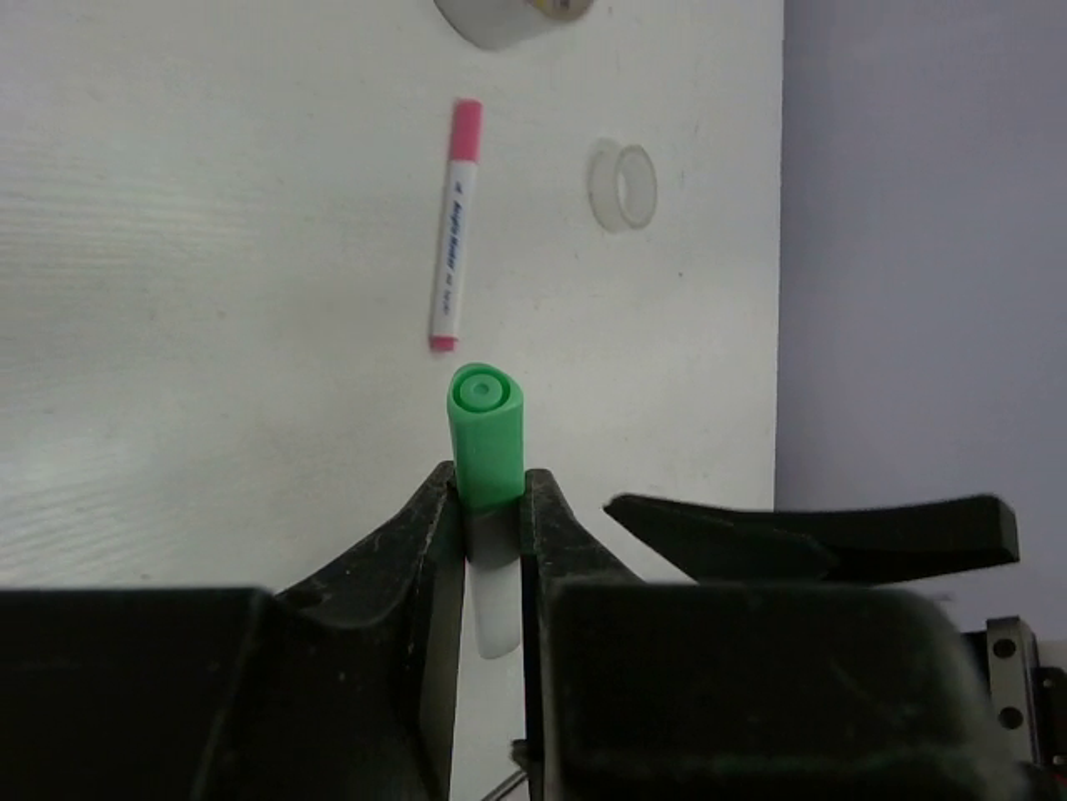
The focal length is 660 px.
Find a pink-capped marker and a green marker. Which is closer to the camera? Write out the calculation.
Pink-capped marker: at (464, 149), depth ~ 31.6 cm
Green marker: at (484, 396), depth ~ 10.3 cm
Depths: 10.3 < 31.6
Closer to the camera: green marker
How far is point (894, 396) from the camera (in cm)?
63.7
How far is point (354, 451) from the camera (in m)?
0.296
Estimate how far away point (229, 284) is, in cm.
24.8
